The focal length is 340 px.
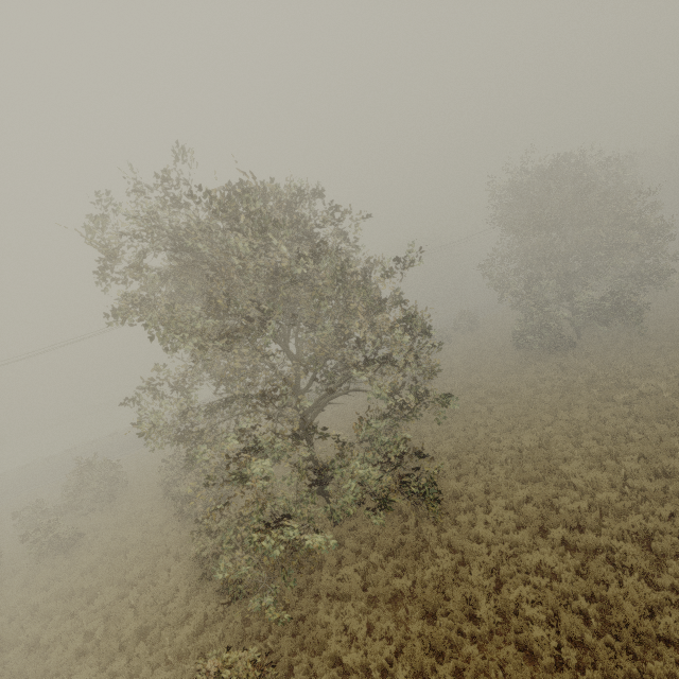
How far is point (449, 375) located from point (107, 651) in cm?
2508

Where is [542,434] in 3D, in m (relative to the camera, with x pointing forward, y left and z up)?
(16.55, -9.90, -4.63)

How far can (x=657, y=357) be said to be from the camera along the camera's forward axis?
2144 cm

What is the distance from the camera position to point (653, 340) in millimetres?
23641

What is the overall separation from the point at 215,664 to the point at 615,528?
37.8ft

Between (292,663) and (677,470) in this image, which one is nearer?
(292,663)

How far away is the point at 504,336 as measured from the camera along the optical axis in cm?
3453

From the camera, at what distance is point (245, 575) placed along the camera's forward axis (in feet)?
34.3

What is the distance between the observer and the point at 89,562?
16.1 metres

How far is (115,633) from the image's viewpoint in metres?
11.7

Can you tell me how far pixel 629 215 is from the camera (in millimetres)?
23109

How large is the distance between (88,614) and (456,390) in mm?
22202

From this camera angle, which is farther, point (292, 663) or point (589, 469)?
point (589, 469)

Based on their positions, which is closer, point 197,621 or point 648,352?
point 197,621

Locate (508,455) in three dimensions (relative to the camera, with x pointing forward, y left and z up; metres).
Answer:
(15.69, -7.82, -5.37)

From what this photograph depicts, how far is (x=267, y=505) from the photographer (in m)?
10.6

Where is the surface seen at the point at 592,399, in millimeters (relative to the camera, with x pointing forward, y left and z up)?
(18109, -13497, -3197)

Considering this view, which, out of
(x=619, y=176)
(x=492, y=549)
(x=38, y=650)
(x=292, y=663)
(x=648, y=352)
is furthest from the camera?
(x=619, y=176)

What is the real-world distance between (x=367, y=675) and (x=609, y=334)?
28.5 metres

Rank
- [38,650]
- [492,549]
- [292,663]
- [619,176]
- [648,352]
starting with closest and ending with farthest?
[292,663] → [492,549] → [38,650] → [648,352] → [619,176]
